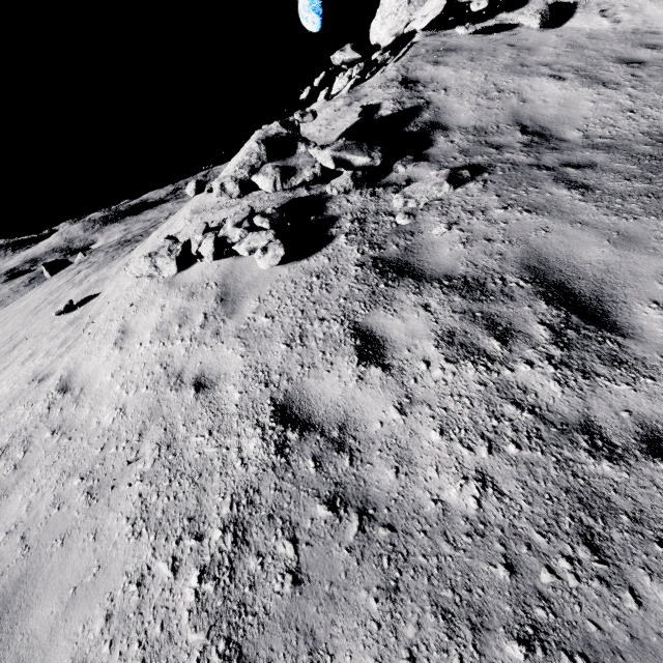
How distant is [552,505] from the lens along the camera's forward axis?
2172 mm

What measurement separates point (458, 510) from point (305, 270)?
11.1ft

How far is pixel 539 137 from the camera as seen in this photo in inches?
218

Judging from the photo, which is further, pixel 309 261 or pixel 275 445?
pixel 309 261

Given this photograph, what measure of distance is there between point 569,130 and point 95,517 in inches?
327

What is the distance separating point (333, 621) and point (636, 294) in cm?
354

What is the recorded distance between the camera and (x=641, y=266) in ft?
10.2

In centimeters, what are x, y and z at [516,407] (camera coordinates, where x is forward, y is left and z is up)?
(263, -147, -60)

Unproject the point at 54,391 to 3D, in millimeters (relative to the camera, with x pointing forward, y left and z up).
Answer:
(5062, 4232, -910)

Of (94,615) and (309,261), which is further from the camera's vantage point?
(309,261)

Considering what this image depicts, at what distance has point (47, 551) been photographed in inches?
120

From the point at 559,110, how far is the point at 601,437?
6200 mm

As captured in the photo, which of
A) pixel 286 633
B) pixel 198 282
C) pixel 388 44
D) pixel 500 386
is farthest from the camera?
pixel 388 44

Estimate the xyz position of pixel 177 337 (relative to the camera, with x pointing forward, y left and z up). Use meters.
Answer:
(4.66, 2.16, -0.08)

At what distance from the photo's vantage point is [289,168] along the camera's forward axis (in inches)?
229

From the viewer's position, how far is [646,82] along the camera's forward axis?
19.1ft

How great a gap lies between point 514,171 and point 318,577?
555cm

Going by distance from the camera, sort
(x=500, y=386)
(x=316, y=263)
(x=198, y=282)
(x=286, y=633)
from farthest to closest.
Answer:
1. (x=198, y=282)
2. (x=316, y=263)
3. (x=500, y=386)
4. (x=286, y=633)

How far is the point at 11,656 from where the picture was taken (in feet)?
8.11

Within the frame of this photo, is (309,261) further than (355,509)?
Yes

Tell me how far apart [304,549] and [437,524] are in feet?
3.13

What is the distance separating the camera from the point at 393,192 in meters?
5.30

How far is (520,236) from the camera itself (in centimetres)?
383
